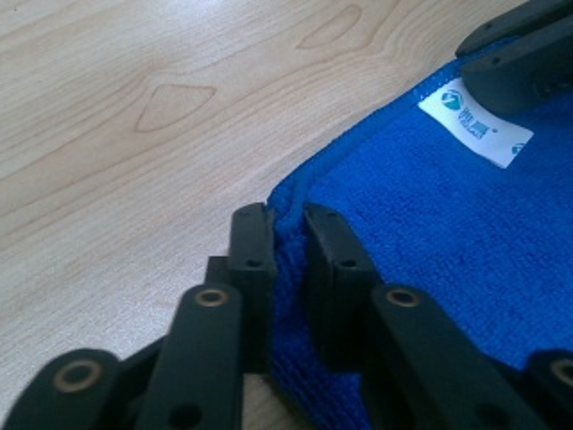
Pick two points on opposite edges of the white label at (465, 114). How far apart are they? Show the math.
True size: about 3.2 cm
Edges: (436, 92), (518, 153)
Size in the image = sqrt((518 - 436)^2 + (153 - 92)^2) = 102 px
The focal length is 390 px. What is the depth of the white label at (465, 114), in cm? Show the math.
Depth = focal length * true size / size in the image = 390 * 3.2 / 102 = 12.2 cm
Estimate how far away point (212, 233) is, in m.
0.115
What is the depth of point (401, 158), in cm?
11.4
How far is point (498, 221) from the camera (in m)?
0.104
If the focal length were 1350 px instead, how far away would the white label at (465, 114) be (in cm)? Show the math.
Depth = focal length * true size / size in the image = 1350 * 3.2 / 102 = 42.4 cm
